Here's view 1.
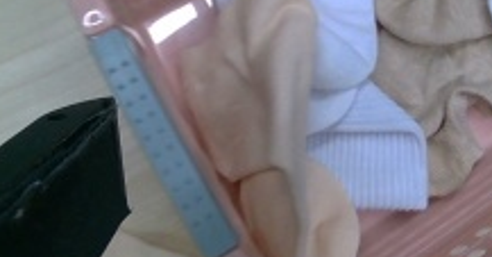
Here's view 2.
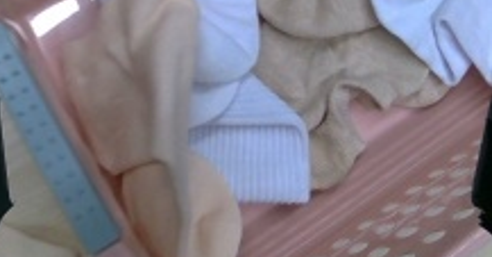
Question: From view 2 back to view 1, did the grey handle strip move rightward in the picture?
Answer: yes

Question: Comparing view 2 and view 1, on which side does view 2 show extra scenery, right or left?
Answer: right

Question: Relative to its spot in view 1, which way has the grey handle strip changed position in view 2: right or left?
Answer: left

